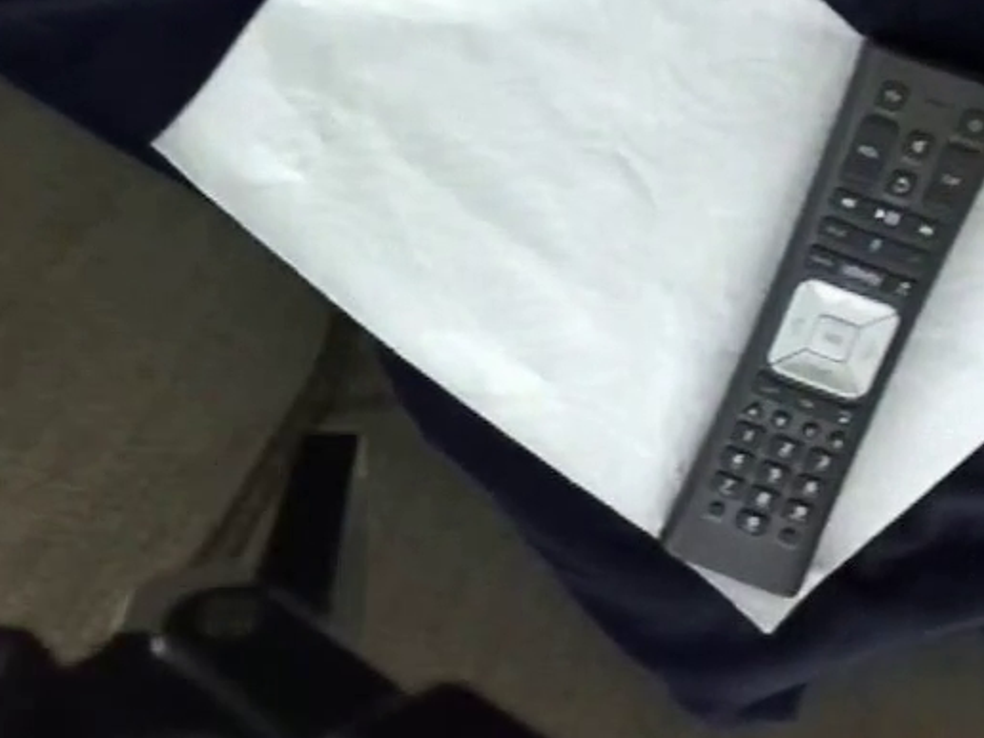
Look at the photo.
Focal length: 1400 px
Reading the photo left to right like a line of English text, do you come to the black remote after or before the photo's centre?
After

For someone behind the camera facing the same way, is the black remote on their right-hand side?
Yes

